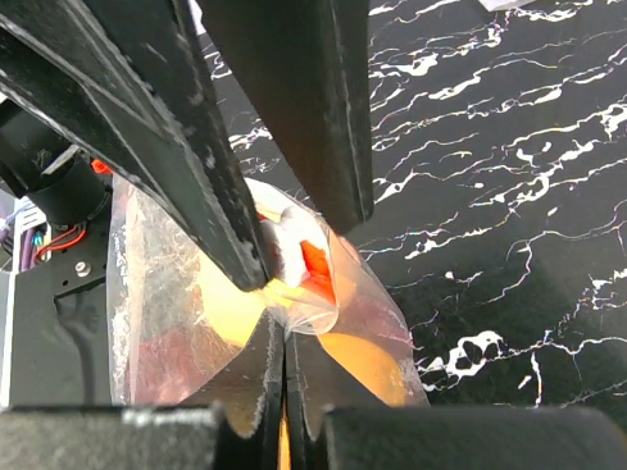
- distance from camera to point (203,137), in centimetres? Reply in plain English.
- In camera coordinates, point (203,137) has a depth of 8.1 centimeters.
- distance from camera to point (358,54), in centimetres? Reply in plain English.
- In camera coordinates, point (358,54) has a depth of 9.5 centimeters.
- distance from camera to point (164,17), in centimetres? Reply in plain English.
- In camera coordinates, point (164,17) has a depth of 7.1 centimeters.
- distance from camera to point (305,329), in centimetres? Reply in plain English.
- In camera coordinates, point (305,329) has a depth of 11.9 centimeters.
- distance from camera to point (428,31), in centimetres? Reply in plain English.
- In camera coordinates, point (428,31) has a depth of 56.1 centimeters.
